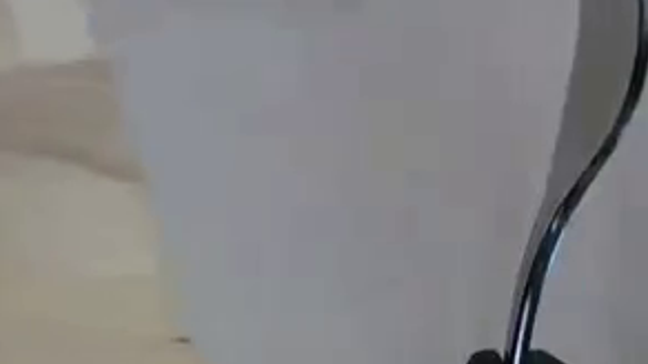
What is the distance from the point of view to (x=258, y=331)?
15.3cm

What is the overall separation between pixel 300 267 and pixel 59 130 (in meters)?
0.054

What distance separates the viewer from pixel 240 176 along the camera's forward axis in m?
0.145

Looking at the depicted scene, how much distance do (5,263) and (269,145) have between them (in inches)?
2.65

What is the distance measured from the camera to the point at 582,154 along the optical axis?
0.420 ft

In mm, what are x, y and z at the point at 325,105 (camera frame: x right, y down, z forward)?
(1, -14, 138)

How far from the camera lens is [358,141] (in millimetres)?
138

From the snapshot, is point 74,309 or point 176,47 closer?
point 176,47

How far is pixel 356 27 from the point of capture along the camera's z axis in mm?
133

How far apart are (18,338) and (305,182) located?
7.9 cm

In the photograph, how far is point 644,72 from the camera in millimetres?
122

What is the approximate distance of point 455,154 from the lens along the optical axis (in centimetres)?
13.4

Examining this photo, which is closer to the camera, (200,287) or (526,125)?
(526,125)

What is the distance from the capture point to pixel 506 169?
132 millimetres

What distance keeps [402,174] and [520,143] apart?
2.3cm

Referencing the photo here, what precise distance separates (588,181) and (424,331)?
45 millimetres

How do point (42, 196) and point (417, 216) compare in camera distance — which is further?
point (42, 196)

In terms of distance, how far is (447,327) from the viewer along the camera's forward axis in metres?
0.142

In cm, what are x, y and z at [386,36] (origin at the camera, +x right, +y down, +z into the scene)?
(1.2, -2.6, 13.2)

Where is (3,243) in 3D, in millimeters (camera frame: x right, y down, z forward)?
(-67, 14, 165)

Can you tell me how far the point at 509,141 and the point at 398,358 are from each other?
5.1 cm
